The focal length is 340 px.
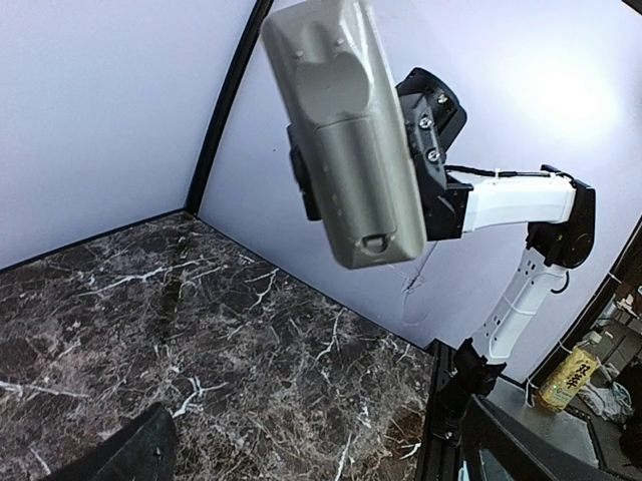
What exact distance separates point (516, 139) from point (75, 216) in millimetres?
893

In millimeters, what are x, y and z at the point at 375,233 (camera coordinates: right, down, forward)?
(29, -4, 157)

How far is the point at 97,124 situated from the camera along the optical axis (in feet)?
1.678

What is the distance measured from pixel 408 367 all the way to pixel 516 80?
0.629 meters

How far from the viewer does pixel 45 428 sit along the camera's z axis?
0.267m

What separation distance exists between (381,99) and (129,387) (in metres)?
0.437

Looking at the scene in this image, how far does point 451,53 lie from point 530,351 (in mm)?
709

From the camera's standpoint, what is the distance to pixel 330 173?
148 mm

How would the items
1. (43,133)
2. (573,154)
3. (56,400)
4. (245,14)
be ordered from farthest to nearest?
(245,14)
(573,154)
(43,133)
(56,400)

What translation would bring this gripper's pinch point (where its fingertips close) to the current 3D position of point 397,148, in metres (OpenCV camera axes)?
(0.034, -0.094, 0.049)

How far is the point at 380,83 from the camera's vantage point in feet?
0.422

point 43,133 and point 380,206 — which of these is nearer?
point 380,206

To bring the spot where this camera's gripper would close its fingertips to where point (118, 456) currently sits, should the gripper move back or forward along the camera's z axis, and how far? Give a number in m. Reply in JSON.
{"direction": "back", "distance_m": 0.032}

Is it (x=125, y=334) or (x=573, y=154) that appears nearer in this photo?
(x=125, y=334)

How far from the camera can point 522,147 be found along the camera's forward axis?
60.2 centimetres

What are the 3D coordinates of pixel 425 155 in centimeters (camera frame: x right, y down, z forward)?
(7.0, -5.3, 20.0)

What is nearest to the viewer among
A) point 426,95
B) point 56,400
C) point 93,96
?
point 426,95

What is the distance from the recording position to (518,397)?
2.189ft

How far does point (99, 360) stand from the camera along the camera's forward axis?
0.386 meters

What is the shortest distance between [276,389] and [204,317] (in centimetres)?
17.6

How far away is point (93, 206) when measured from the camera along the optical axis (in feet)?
1.953

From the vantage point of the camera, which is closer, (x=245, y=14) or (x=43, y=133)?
(x=43, y=133)

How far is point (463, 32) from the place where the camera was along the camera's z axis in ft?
1.891

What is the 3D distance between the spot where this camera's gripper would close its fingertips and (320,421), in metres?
0.420

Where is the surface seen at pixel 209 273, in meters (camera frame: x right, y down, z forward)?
(-0.206, 0.062, 0.667)

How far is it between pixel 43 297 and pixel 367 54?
1.813 ft

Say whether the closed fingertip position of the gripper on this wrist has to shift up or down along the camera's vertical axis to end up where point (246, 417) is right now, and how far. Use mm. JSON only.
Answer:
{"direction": "down", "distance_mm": 181}
